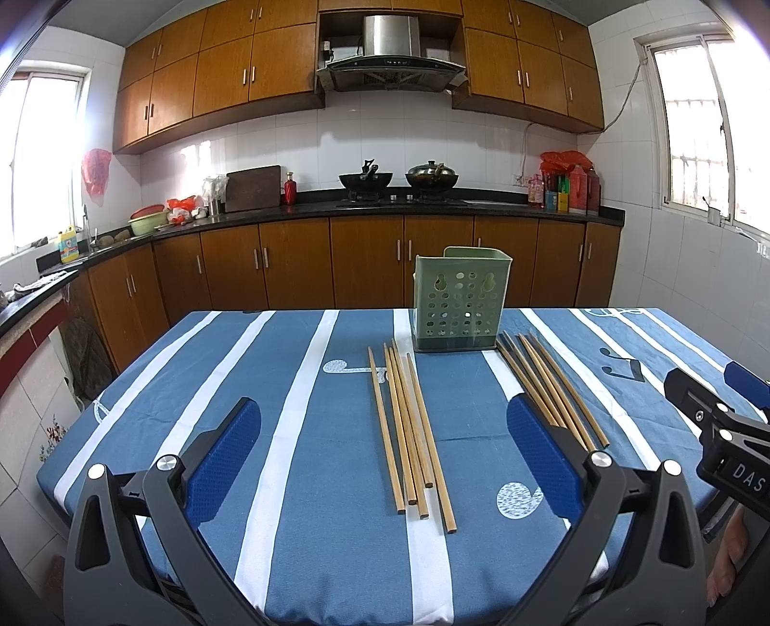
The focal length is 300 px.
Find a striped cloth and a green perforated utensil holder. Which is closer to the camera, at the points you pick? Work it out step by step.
Striped cloth: at (308, 533), depth ≈ 17.9 cm
Green perforated utensil holder: at (461, 288), depth ≈ 39.6 cm
Compare the depths: 17.9 < 39.6
Closer to the camera: striped cloth
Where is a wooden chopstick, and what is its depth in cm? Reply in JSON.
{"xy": [450, 522], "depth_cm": 18.4}
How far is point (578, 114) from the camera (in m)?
1.398
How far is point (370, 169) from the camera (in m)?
1.450
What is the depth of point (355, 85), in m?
1.525
